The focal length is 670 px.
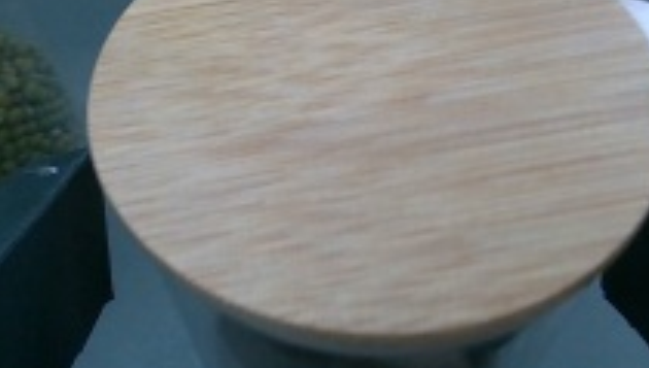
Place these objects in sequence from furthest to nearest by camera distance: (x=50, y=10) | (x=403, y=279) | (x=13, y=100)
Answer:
(x=50, y=10)
(x=13, y=100)
(x=403, y=279)

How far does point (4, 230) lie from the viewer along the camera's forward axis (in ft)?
0.23

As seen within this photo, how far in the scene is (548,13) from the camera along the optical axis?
0.08 meters

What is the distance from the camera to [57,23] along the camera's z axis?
0.21 m

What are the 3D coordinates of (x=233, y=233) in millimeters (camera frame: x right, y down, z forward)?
(-9, 5, 65)

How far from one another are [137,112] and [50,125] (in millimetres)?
98

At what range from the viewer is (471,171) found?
6.9 centimetres

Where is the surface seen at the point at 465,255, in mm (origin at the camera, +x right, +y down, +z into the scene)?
(13, 7, 63)

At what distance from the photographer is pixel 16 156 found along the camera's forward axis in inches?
5.95

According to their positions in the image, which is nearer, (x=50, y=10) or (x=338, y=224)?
(x=338, y=224)

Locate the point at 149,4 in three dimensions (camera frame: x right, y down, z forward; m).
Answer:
(-0.023, -0.023, 0.085)

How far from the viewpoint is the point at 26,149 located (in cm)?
15.3

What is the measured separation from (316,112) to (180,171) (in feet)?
0.05

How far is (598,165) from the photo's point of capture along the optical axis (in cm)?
6.6

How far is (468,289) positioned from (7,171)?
0.12 m

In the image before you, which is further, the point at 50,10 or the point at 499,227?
the point at 50,10

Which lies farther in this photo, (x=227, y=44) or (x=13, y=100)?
(x=13, y=100)

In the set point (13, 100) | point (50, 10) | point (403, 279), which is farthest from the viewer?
point (50, 10)

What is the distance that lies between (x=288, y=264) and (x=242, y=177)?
0.037 ft

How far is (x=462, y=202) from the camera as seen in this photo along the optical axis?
0.219 feet

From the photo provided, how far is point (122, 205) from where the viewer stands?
0.06 metres

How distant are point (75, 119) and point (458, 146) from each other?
131 millimetres
